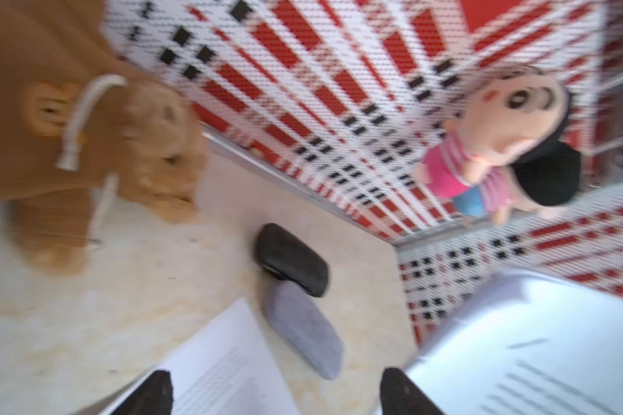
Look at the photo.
Input: Mirror this picture across its horizontal midline: is the brown teddy bear now left or right of centre?
Output: left
Input: For the brown teddy bear to come early in a sideways sweep across the picture, which side should the sweep start on, right or left?
Output: left
